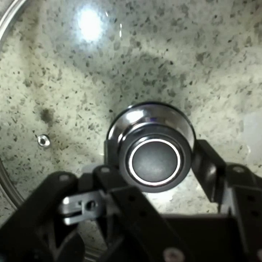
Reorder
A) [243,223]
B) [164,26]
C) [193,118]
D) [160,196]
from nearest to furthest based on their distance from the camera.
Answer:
[243,223] < [164,26] < [193,118] < [160,196]

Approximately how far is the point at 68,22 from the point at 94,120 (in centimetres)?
7.5

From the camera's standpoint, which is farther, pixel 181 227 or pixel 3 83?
pixel 3 83

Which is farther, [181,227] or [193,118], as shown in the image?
[193,118]

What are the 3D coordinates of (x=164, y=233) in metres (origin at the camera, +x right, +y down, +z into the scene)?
(0.010, 0.029, 0.078)

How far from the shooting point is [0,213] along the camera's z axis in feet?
0.79

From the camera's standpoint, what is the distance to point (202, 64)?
0.654ft

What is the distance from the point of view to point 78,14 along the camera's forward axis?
18.6cm

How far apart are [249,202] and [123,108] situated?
129mm

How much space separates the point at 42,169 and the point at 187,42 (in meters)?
0.15

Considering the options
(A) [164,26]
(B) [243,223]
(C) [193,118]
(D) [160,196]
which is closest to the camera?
(B) [243,223]

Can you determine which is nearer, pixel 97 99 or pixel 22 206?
pixel 22 206

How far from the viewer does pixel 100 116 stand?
0.21 metres

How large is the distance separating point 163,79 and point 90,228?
150 millimetres

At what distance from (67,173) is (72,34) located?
11.6cm

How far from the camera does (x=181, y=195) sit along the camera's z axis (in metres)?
0.24

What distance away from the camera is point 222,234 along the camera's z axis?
0.09 metres

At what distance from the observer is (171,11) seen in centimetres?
18.7

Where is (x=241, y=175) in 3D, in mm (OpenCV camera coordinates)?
(49, 20, 123)

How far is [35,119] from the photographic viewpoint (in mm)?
211

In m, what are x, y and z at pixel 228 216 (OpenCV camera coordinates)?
(0.035, 0.031, 0.100)

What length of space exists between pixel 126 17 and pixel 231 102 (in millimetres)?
100

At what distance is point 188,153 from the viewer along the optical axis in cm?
15.8
